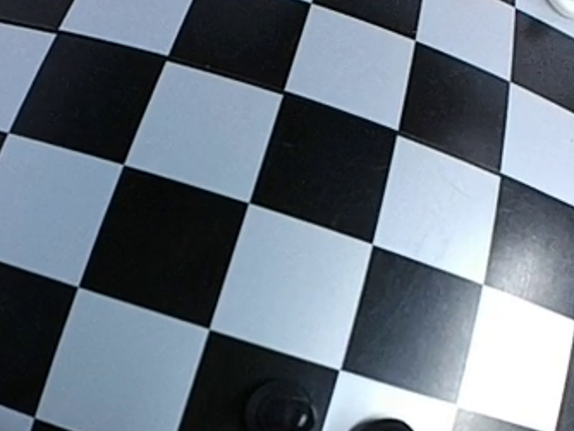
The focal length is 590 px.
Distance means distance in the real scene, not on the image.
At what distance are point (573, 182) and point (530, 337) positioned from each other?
1.95 inches

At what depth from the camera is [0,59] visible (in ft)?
0.464

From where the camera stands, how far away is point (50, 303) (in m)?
0.125

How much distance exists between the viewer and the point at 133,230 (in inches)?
5.26

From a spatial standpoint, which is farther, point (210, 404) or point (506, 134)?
point (506, 134)

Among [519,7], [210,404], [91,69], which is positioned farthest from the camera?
[519,7]

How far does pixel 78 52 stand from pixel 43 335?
0.244ft

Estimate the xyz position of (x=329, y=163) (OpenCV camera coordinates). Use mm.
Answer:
(11, -13, 148)

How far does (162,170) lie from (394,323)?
6.6cm

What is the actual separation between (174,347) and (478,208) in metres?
0.086

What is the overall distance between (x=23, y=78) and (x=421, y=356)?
0.402 feet

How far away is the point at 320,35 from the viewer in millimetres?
160

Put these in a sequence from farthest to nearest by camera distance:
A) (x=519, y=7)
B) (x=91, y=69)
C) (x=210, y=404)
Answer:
(x=519, y=7) → (x=91, y=69) → (x=210, y=404)

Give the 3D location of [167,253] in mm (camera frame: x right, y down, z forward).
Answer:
(-27, 9, 133)

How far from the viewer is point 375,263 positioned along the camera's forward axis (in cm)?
14.2

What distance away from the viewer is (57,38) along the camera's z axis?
0.479ft

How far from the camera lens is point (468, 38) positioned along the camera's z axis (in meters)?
0.170

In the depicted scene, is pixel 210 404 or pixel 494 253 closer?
pixel 210 404

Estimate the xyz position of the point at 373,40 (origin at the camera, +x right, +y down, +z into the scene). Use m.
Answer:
(0.025, -0.050, 0.163)

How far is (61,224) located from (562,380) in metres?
0.134

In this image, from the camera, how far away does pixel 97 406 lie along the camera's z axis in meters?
0.120

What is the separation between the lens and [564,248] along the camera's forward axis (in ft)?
0.507
